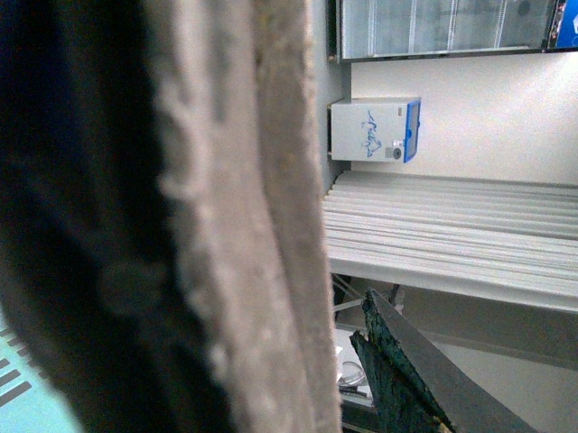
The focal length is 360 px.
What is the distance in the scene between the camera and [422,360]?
2.82 inches

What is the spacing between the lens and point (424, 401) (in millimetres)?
67

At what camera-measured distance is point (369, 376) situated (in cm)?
8.9

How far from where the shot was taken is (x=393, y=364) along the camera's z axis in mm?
77
